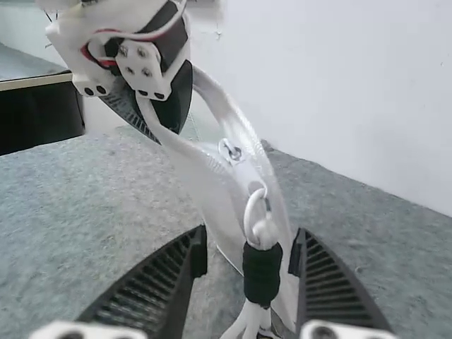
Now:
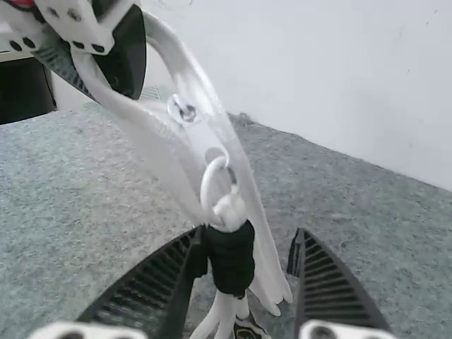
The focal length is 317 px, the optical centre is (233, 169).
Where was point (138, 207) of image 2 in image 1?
[166, 226]
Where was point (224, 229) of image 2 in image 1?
[259, 248]
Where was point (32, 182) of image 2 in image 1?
[69, 199]
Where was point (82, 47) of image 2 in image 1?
[145, 94]
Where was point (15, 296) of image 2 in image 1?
[56, 304]
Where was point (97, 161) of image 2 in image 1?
[129, 181]
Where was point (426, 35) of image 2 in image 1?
[440, 74]
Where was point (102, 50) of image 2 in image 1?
[162, 97]
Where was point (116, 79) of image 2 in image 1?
[165, 115]
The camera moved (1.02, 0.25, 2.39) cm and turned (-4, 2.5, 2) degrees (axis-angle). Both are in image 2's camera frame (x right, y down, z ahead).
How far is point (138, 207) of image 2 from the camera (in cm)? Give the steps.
In image 1: (166, 226)
Lens distortion: small
Without the rotation = (166, 226) rotated by (4, -2.5, -2) degrees = (154, 206)
Parallax in x = 154 - 138 = 16 px
Pixels from centre = 154 - 233 = -79 px
Depth = (focal length × move right - pixels from centre × move ahead) / parallax = (317 × 1.02 - (-79) × 2.39) / 16 = (323.34 - (-188.81)) / 16 = 512.15 / 16 = 32.0 cm
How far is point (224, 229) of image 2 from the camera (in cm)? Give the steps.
In image 1: (259, 248)
Lens distortion: small
Without the rotation = (259, 248) rotated by (4, -2.5, -2) degrees = (247, 224)
Parallax in x = 247 - 224 = 23 px
Pixels from centre = 247 - 233 = 14 px
Depth = (focal length × move right - pixels from centre × move ahead) / parallax = (317 × 1.02 - 14 × 2.39) / 23 = (323.34 - 33.46) / 23 = 289.88 / 23 = 12.6 cm
